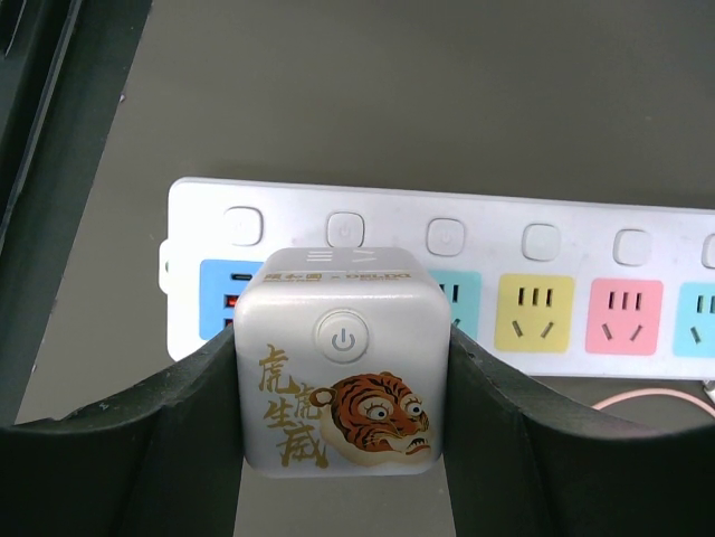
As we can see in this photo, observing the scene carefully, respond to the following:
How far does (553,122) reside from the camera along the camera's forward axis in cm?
21.3

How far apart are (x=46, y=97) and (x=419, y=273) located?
202 millimetres

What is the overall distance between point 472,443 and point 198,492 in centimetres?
6.2

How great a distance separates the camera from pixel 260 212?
17.8cm

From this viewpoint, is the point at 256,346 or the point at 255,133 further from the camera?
the point at 255,133

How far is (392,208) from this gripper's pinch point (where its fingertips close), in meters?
0.060

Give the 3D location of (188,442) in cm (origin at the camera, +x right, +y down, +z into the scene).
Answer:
(-3.3, 3.3, 8.4)

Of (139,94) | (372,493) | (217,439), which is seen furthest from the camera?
(372,493)

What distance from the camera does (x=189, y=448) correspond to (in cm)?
8.5

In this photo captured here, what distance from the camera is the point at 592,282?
191mm

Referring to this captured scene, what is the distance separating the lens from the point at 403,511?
0.752 feet

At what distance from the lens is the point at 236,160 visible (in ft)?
0.671

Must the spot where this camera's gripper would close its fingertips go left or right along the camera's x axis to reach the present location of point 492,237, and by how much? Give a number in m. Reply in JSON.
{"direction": "right", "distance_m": 0.061}

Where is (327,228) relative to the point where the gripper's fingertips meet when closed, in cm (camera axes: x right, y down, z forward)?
(-0.8, -3.8, 3.1)

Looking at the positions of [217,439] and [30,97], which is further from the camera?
[30,97]

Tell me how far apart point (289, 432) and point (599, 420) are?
74 mm

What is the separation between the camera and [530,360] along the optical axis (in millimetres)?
193

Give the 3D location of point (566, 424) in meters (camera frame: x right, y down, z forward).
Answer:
(0.033, 0.024, 0.069)

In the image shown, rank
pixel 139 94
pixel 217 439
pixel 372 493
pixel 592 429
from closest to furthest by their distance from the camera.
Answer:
pixel 592 429 → pixel 217 439 → pixel 139 94 → pixel 372 493

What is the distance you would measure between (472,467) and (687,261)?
0.159m

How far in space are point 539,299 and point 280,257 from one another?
11.5 centimetres

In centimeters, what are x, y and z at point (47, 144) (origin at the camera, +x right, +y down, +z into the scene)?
(-14.9, -6.1, 20.8)

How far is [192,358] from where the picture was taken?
0.349 ft

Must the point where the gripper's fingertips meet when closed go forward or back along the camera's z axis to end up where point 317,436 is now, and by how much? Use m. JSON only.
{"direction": "back", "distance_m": 0.034}

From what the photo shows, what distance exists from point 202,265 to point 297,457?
9.3 cm

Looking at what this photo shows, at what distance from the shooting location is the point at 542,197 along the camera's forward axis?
21.6 centimetres

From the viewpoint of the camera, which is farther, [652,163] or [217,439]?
[652,163]
